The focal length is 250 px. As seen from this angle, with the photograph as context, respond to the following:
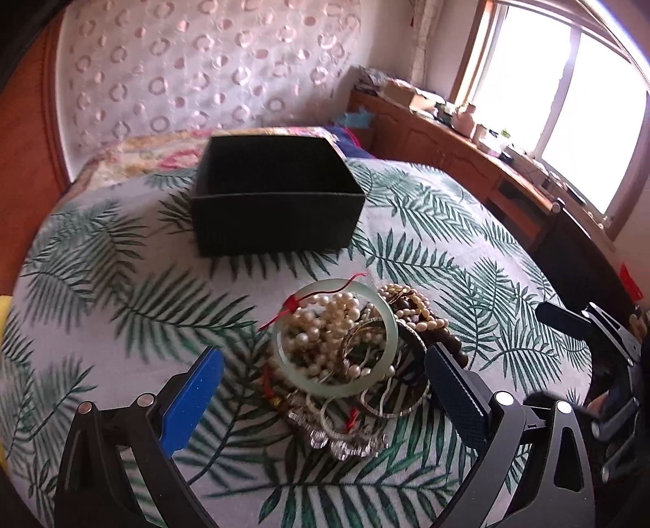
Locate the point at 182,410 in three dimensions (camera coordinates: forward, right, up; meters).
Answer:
(0.068, -0.050, -0.047)

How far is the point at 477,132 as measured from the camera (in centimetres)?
116.6

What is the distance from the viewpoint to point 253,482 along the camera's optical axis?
0.094m

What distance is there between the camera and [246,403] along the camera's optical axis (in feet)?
0.405

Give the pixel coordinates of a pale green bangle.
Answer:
(291,370)

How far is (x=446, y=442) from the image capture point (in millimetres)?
123

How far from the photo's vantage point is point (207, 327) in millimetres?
148

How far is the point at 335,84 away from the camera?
1.650 m

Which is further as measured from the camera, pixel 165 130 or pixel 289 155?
pixel 165 130

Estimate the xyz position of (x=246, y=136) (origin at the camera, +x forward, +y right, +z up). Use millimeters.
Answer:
(223, -82, 146)

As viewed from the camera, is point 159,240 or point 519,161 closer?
point 159,240

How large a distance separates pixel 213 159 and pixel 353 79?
2192mm

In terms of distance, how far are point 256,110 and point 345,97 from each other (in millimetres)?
786

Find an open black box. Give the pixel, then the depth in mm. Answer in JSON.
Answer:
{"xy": [276, 219], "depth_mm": 172}

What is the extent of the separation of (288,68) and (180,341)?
2101mm

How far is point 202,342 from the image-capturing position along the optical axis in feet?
0.463

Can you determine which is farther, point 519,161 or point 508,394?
point 519,161

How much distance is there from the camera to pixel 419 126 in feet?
4.357

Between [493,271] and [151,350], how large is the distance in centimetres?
34.2
